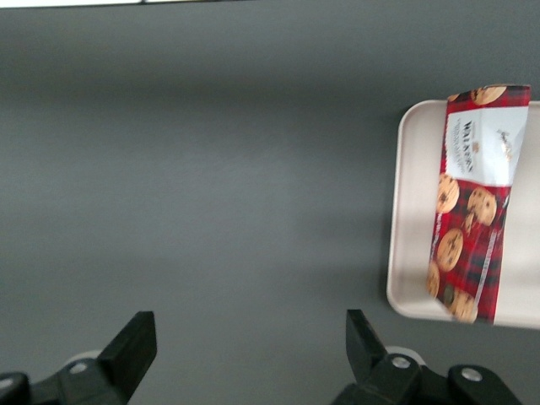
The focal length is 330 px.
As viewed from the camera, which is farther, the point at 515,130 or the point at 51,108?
the point at 51,108

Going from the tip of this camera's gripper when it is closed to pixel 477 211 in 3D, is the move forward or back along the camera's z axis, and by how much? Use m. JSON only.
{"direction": "forward", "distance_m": 0.165}

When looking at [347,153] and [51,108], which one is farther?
[51,108]

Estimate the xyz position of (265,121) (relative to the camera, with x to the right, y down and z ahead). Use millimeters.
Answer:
(-9, -111, 426)

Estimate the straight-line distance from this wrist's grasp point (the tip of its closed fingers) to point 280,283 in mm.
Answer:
287

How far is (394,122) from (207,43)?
0.262 m

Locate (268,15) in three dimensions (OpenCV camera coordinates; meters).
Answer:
(-0.005, -0.243, 0.414)

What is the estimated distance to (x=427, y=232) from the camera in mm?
412

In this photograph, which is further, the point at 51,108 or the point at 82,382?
the point at 51,108

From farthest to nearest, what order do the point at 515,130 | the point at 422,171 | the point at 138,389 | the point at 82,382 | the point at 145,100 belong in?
the point at 138,389 > the point at 145,100 > the point at 422,171 > the point at 515,130 > the point at 82,382

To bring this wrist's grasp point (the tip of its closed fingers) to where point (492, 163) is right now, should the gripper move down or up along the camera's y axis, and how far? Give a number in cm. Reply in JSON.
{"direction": "up", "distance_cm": 9.4}

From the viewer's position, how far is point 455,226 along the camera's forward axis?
36.3 cm

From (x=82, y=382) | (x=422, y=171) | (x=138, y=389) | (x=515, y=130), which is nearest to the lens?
(x=82, y=382)

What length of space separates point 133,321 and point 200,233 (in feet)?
1.055

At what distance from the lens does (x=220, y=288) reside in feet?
1.501

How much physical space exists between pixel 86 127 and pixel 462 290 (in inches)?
20.33

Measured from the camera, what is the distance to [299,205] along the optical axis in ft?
1.414

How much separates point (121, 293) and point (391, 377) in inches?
18.41

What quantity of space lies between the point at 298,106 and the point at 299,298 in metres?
0.254

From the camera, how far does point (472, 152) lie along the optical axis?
1.091ft

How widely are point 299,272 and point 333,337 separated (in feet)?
0.330

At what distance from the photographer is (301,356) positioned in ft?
1.483

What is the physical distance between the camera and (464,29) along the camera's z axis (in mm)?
386

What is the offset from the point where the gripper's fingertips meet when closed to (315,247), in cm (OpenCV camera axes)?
(6.9, 0.2, 27.0)

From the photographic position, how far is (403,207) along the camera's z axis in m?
0.413

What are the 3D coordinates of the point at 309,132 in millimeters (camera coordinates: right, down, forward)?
(47, -95, 421)

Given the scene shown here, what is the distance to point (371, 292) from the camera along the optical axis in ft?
1.412
